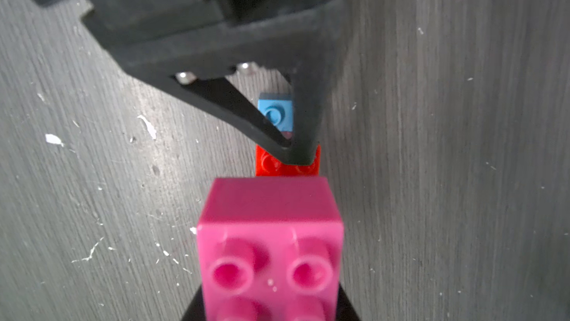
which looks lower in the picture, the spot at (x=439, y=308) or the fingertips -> The spot at (x=439, y=308).
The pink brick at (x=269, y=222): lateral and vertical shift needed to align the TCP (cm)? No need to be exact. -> Left 0cm; up 5cm.
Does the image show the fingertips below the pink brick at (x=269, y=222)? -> Yes.
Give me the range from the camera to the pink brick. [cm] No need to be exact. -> 6cm.
